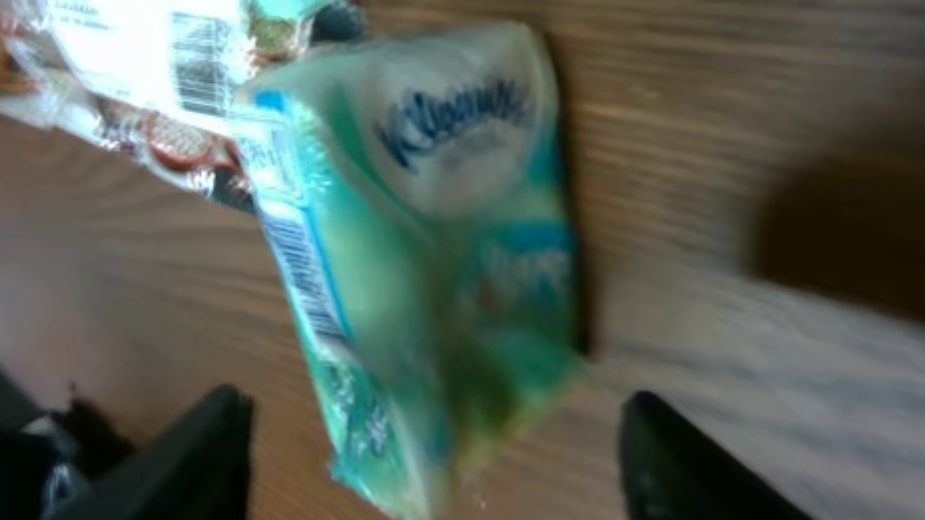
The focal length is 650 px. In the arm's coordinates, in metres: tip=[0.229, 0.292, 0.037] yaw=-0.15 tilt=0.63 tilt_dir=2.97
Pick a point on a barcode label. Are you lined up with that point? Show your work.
Barcode label: pixel (58, 8)
Going straight down, the gripper lands at: (543, 331)
Gap right in the image ≈ -0.118 m
Gap up in the image ≈ 0.048 m
Image right, in the arm's axes = (cos(yaw), sin(yaw)) = (cos(-0.15), sin(-0.15)) = (0.989, -0.149)
Image up, in the arm's axes = (-sin(yaw), cos(yaw)) = (0.149, 0.989)
Move = gap right × image right + gap up × image up = -0.118 × (0.989, -0.149) + 0.048 × (0.149, 0.989) = (-0.110, 0.065) m
Goal = tip + move = (0.229, 0.292) + (-0.110, 0.065) = (0.119, 0.357) m
Length of the move = √((-0.110)² + 0.065²) = 0.128 m
Lined up (within 0.02 m)? 0.128 ≥ 0.02, so no
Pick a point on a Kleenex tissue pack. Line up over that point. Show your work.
Kleenex tissue pack: pixel (441, 260)
Going straight down, the gripper lands at: (543, 331)
Gap right in the image ≈ -0.010 m
Gap up in the image ≈ 0.020 m
Image right, in the arm's axes = (cos(yaw), sin(yaw)) = (cos(-0.15), sin(-0.15)) = (0.989, -0.149)
Image up, in the arm's axes = (-sin(yaw), cos(yaw)) = (0.149, 0.989)
Move = gap right × image right + gap up × image up = -0.010 × (0.989, -0.149) + 0.020 × (0.149, 0.989) = (-0.007, 0.021) m
Goal = tip + move = (0.229, 0.292) + (-0.007, 0.021) = (0.222, 0.313) m
Length of the move = √((-0.007)² + 0.021²) = 0.022 m
Already lined up (within 0.02 m)? 0.022 ≥ 0.02, so no
